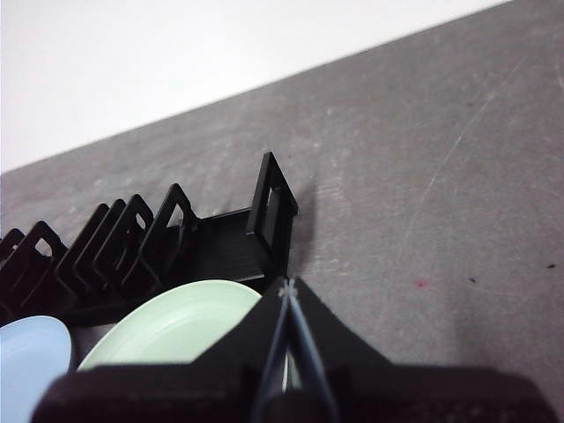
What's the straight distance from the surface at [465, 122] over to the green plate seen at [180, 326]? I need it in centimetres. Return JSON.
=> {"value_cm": 36.2}
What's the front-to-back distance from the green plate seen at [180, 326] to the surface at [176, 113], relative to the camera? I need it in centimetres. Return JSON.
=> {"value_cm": 48.5}
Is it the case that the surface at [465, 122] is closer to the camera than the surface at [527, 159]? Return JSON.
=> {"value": false}
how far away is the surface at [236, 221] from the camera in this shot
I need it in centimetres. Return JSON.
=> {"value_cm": 44.5}
